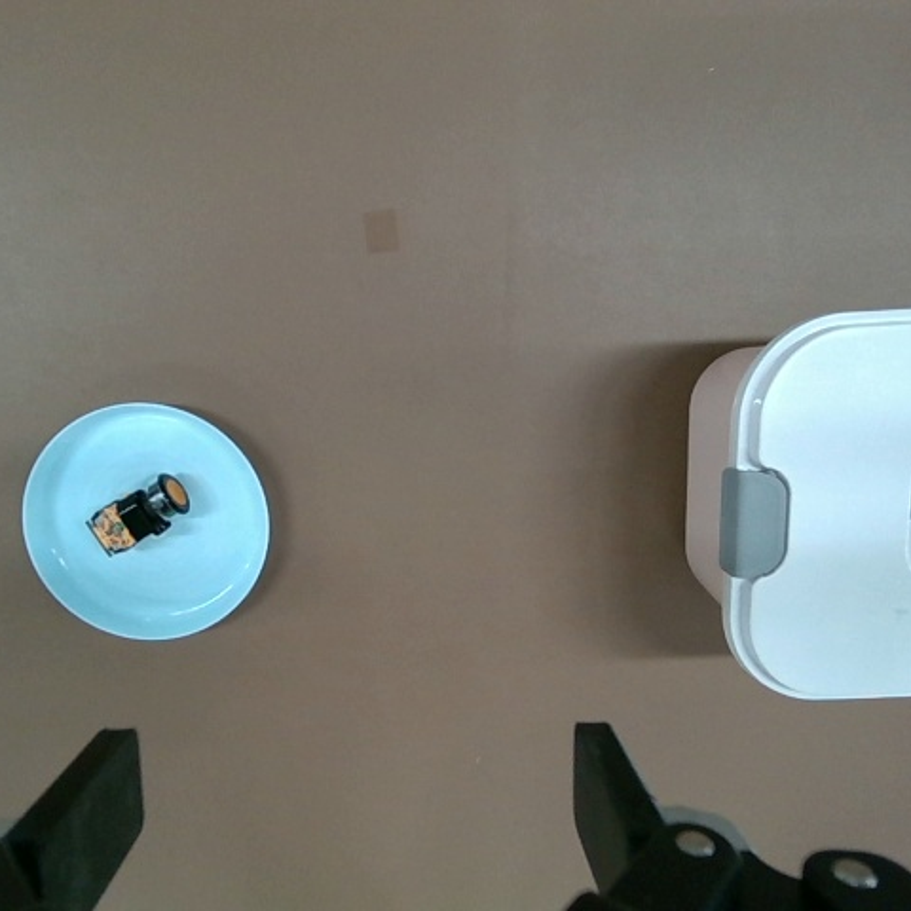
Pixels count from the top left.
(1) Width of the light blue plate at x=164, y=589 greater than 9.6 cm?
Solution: yep
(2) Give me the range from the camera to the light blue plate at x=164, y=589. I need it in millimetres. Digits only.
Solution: 578
